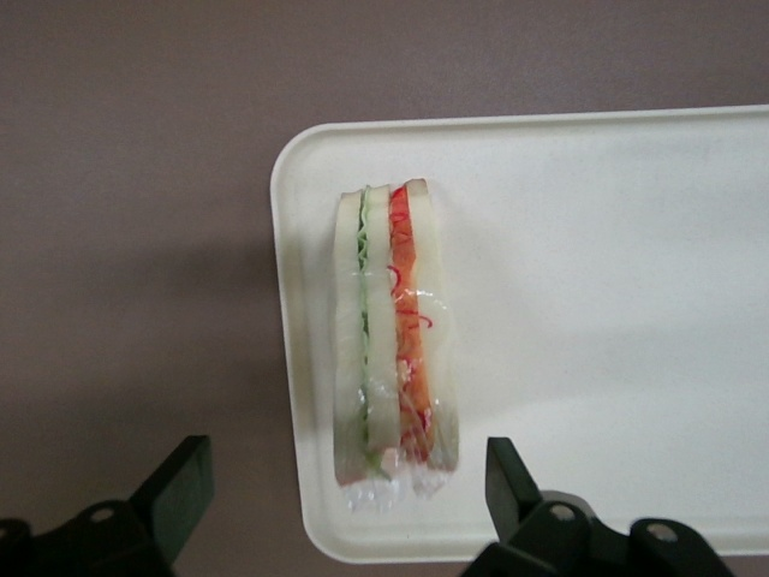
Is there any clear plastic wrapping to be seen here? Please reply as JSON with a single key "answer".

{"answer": "yes"}

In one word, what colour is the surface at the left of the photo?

Brown

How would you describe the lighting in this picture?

Rather dim, with soft shadows

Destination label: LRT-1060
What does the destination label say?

LRT-1060

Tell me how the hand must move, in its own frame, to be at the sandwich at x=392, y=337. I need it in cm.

1.4 to the right / 2.8 up / 3.9 forward

